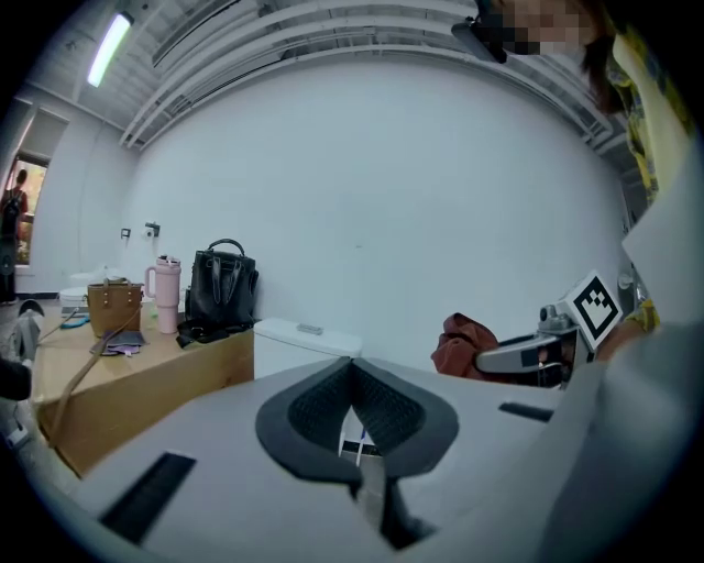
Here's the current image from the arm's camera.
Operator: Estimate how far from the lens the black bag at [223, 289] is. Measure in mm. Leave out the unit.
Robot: 515
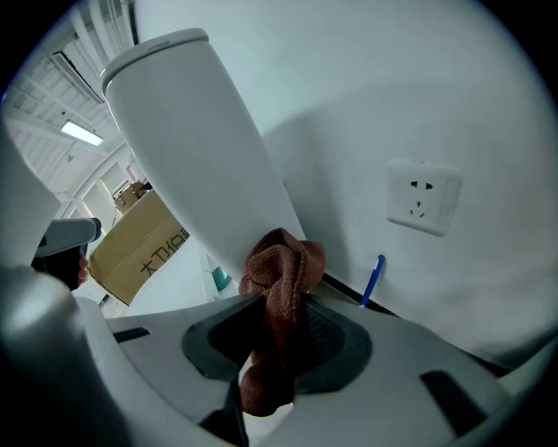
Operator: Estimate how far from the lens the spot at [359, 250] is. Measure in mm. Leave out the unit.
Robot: 258
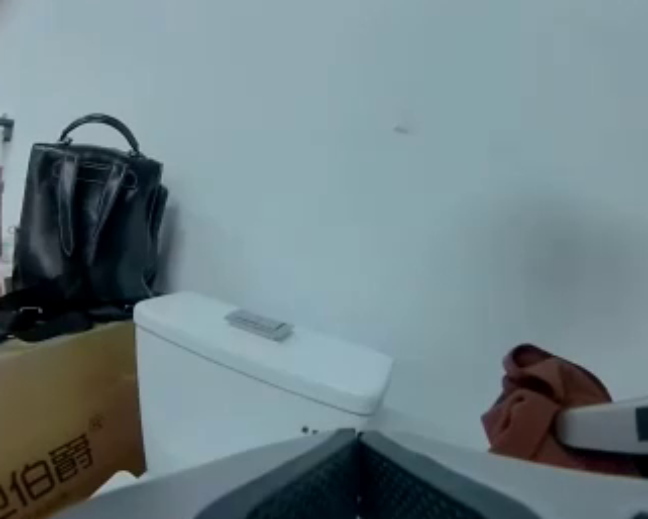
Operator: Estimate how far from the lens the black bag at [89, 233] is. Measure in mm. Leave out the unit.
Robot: 454
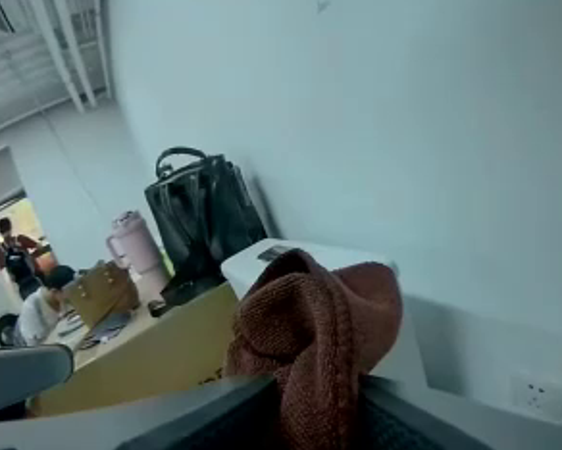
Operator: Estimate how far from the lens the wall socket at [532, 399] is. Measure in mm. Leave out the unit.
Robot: 299
